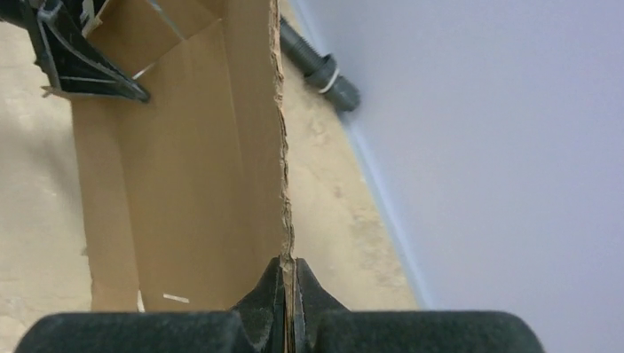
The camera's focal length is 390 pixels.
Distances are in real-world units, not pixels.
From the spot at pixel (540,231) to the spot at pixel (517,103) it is 18.8 cm.
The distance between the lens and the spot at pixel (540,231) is 56.7 cm.
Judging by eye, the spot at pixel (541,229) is 56.4 cm from the camera.
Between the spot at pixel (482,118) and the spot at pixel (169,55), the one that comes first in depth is the spot at pixel (169,55).
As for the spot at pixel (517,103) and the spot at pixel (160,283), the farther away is the spot at pixel (517,103).
